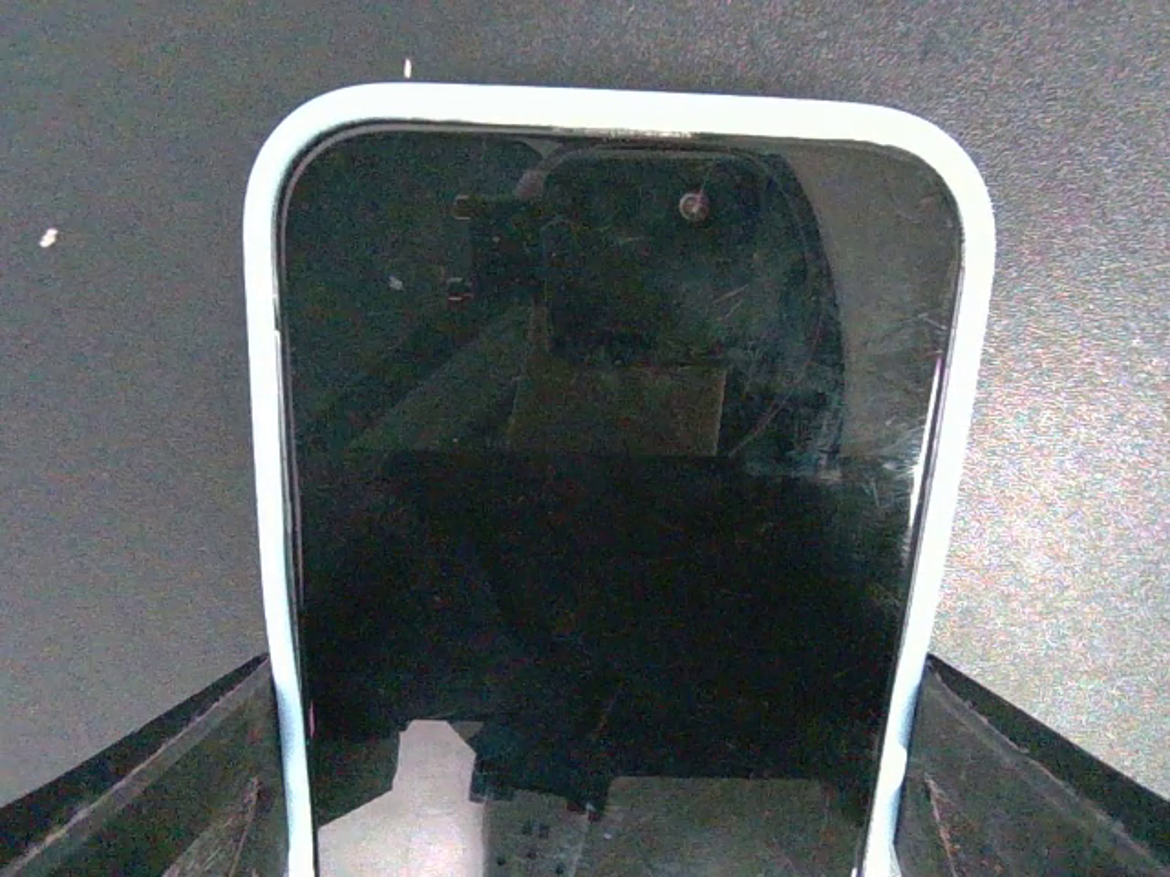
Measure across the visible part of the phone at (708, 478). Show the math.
Physical size ~ 7.4 cm
Edges: (258, 478), (958, 478)
Size in the image = 958 - 258 = 700 px
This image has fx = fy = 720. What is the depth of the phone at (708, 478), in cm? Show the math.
Distance = focal length * physical size / size in the image = 720 * 7.4 / 700 = 7.6 cm
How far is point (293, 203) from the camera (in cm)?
6.8
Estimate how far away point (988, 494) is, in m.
0.089
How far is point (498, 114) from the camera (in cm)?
6.6
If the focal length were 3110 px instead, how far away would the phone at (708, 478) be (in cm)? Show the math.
Distance = focal length * physical size / size in the image = 3110 * 7.4 / 700 = 32.9 cm
